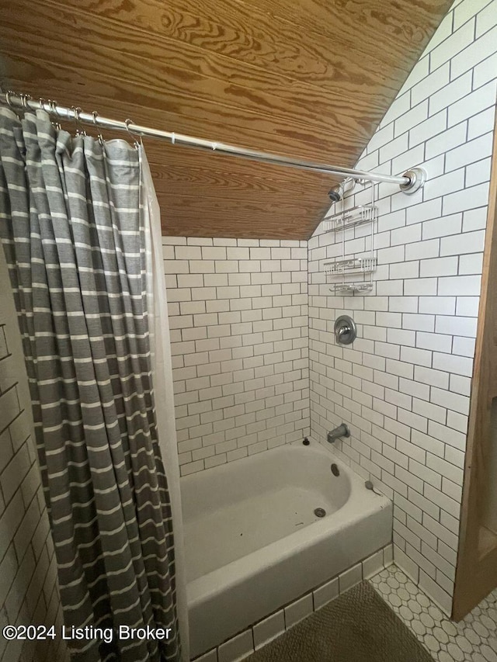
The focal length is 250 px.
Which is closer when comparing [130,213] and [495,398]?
[130,213]

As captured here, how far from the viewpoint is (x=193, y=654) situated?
970 millimetres

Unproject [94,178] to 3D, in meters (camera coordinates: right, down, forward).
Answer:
(-0.41, -0.40, 0.65)

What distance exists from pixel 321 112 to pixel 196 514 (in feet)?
7.68

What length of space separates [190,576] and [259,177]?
2156 millimetres

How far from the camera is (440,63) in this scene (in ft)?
3.05

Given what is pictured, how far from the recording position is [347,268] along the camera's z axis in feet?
4.79

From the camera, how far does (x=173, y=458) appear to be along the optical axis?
2.77 ft

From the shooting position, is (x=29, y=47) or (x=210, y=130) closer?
(x=29, y=47)

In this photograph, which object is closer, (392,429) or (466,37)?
(466,37)

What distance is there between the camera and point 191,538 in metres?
1.54

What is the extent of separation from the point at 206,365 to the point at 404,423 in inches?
45.9

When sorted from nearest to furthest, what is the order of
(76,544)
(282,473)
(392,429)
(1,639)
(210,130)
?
(1,639)
(76,544)
(210,130)
(392,429)
(282,473)

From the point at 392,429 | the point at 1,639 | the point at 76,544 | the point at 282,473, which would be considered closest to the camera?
the point at 1,639

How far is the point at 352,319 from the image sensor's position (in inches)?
58.4

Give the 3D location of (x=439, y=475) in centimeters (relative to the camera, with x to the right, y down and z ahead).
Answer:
(85, 64, 109)

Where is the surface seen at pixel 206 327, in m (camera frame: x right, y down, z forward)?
(-0.27, -0.02, 1.63)

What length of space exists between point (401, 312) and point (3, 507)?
1.55 meters

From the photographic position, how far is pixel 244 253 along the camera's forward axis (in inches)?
65.1

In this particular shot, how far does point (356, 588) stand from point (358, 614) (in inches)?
4.3

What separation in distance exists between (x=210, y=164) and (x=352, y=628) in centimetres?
220

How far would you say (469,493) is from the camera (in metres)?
1.00

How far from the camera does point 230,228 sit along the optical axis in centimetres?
154
